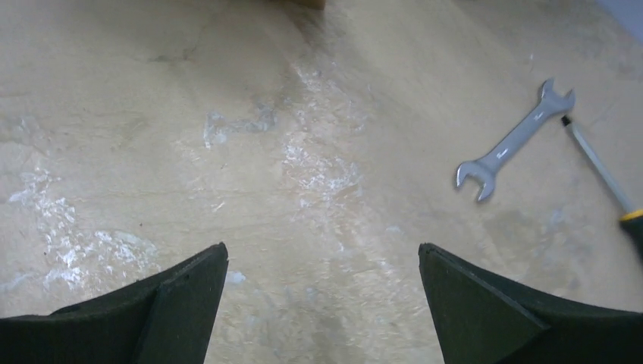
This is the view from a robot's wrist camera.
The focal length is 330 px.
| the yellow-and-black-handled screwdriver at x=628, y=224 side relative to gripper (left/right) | Right |
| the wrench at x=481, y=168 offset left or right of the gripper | Right by 127 mm |
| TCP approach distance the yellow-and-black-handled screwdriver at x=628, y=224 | 76 mm |
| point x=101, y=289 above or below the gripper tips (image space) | Below |
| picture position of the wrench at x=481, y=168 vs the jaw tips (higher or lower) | Higher |
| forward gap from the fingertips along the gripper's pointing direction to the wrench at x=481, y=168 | 111 mm |
